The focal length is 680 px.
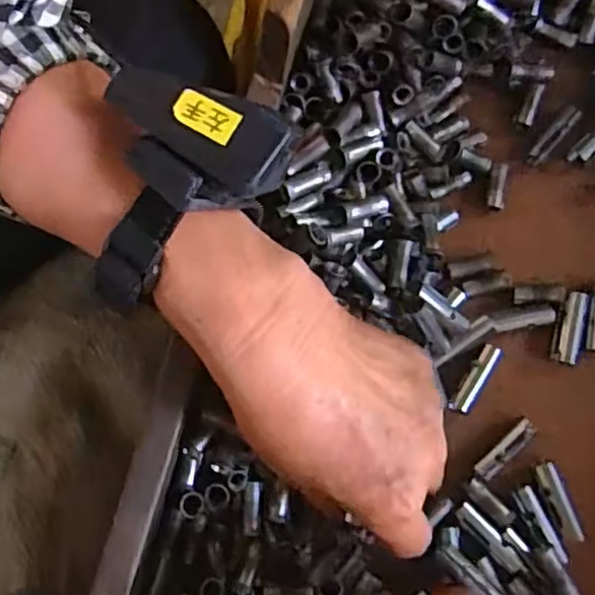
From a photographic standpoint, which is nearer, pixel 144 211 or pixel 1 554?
pixel 144 211

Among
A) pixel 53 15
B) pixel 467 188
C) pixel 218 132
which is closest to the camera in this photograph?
pixel 218 132

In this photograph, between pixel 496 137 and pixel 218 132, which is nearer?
pixel 218 132

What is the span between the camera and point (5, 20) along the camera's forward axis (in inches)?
9.83

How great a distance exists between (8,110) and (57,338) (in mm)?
138

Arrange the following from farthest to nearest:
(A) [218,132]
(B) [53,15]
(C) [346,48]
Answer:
1. (C) [346,48]
2. (B) [53,15]
3. (A) [218,132]

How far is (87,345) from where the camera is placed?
1.170 feet

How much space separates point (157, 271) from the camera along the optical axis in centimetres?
25.6

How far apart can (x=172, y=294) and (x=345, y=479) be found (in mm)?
97

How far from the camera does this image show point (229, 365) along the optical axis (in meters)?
0.259

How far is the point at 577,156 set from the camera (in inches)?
15.12

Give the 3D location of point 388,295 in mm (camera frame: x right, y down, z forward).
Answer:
(43, -1, 343)

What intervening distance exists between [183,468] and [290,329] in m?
0.111

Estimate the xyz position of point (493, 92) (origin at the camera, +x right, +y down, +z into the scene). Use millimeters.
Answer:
(108, -116, 394)

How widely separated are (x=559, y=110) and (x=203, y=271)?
0.241 m

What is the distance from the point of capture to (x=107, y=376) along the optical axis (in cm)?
35.8

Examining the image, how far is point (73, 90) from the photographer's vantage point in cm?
26.5

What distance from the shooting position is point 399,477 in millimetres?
272

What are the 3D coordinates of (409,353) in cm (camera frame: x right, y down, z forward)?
(4.5, 2.3, 29.5)

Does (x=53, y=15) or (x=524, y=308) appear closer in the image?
(x=53, y=15)

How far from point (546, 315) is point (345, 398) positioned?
0.147m

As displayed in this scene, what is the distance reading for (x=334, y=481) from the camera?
0.888 feet

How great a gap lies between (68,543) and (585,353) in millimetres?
278
